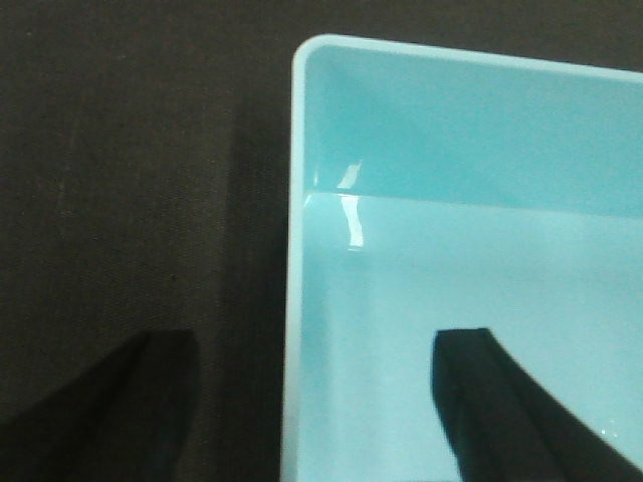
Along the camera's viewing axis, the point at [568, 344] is 0.25 metres out.
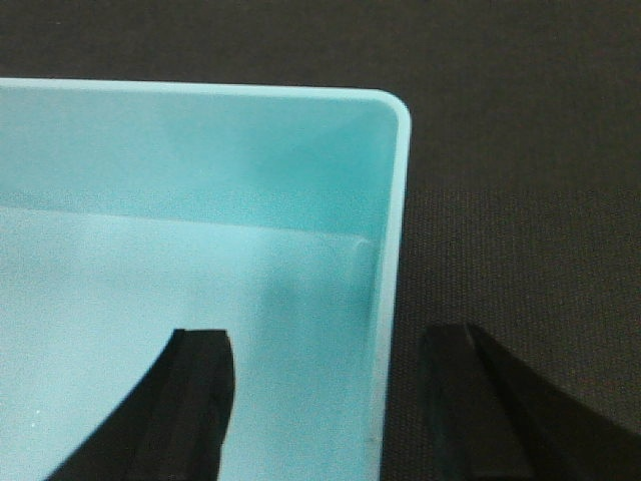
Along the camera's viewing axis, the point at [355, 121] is 0.18 metres out.
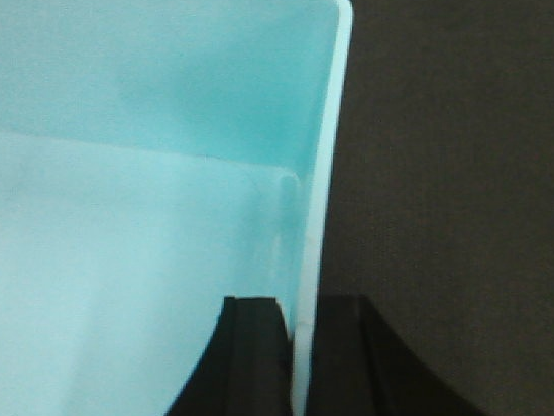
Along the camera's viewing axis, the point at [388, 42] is 0.34 metres out.
